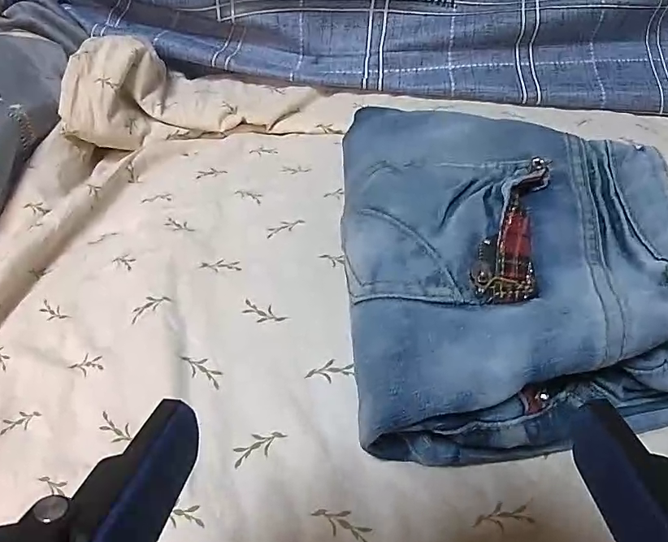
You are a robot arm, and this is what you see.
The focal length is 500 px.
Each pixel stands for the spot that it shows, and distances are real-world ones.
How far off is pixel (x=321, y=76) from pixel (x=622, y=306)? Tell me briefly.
Straight-line distance, pixel (x=622, y=306) to pixel (x=321, y=76): 15.4 in.
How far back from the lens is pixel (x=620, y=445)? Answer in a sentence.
The estimated depth of pixel (x=620, y=445) from the camera is 3.2 in.
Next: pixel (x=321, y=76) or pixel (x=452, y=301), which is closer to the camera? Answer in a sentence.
Between pixel (x=321, y=76) and pixel (x=452, y=301), the one more in the foreground is pixel (x=452, y=301).
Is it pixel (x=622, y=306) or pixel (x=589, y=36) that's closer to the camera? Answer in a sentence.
From the camera's viewpoint, the closer of pixel (x=622, y=306) and pixel (x=589, y=36) is pixel (x=622, y=306).
